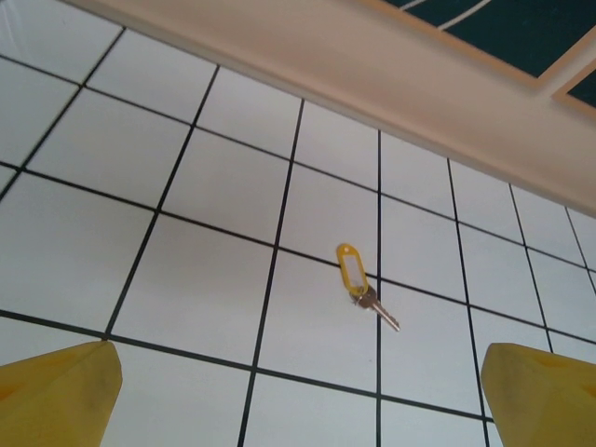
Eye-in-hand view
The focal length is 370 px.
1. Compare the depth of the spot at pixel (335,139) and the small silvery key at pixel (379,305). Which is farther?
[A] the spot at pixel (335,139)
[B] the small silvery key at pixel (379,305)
[A]
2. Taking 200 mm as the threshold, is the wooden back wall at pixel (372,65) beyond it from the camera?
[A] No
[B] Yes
[B]
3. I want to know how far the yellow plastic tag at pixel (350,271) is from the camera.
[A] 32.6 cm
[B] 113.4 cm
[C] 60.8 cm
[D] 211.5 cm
[A]
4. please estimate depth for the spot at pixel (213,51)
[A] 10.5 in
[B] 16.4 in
[B]
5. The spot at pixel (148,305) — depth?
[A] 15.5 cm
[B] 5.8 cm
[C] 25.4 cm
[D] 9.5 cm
[C]
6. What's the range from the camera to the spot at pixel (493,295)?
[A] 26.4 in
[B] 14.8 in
[B]
